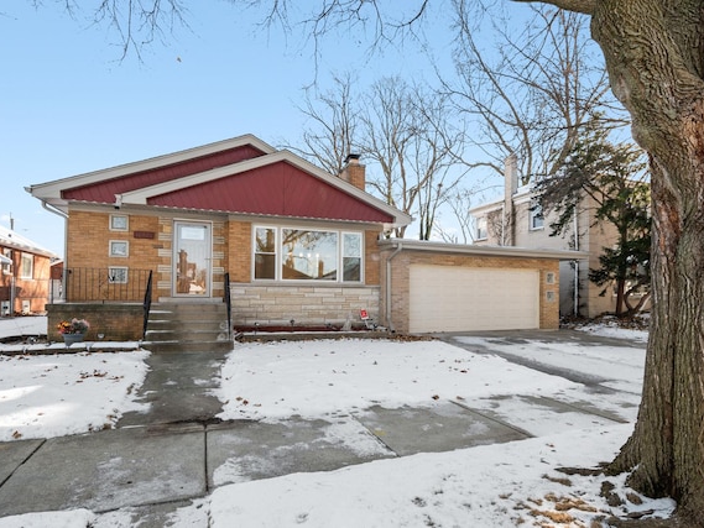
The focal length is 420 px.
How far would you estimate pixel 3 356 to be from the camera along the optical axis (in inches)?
307

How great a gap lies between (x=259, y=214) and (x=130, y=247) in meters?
3.26

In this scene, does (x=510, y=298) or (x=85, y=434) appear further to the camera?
(x=510, y=298)

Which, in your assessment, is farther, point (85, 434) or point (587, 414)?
point (587, 414)

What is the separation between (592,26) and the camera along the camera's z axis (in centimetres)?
298

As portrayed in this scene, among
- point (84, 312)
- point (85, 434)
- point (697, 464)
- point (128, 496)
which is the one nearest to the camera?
point (697, 464)

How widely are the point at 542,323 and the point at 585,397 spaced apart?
8.97m

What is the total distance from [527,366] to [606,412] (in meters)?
2.92

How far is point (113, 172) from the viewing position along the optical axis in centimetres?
1039

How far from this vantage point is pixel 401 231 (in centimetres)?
2343

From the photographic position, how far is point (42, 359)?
7.62 metres

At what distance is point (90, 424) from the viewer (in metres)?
4.44

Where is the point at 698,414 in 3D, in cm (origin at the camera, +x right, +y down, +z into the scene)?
(211, 92, 250)

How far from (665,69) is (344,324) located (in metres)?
9.91

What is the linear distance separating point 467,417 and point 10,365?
725 cm

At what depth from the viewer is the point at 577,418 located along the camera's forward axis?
4.84 m

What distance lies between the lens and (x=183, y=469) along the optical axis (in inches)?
133

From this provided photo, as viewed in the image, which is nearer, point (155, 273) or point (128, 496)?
point (128, 496)

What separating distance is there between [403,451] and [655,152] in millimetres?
3086

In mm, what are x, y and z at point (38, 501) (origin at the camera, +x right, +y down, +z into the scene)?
(-2125, 1614, 2885)

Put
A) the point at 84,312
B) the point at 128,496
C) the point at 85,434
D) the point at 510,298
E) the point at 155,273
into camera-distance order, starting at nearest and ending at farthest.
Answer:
the point at 128,496 → the point at 85,434 → the point at 84,312 → the point at 155,273 → the point at 510,298

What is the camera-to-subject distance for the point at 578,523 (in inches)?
95.9

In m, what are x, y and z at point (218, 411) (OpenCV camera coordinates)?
(-1.58, 1.74, 4.97)
